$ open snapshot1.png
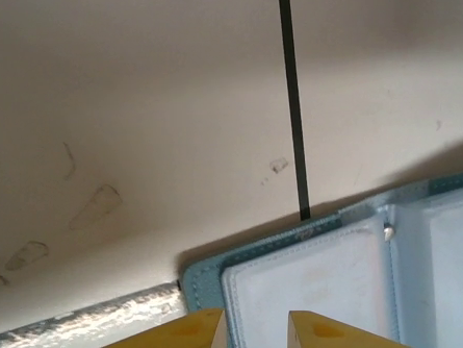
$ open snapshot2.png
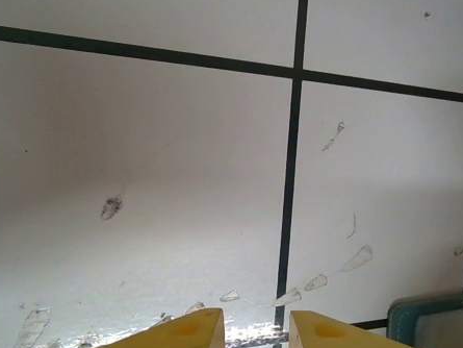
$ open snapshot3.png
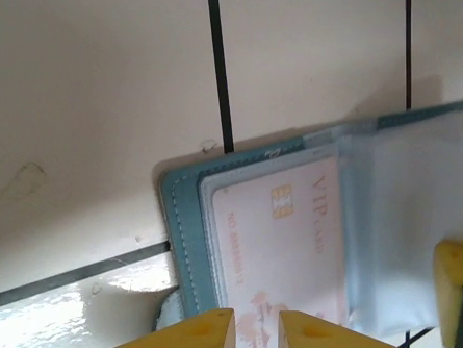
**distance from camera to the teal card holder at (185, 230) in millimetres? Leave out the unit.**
135

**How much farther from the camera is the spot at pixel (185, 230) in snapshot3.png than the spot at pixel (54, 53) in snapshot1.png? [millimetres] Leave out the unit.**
30

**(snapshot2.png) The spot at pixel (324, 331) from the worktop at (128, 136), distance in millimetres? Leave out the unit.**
85

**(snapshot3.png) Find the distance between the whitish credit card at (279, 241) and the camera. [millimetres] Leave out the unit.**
154

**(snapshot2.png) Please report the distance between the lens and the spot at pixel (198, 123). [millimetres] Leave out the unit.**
138

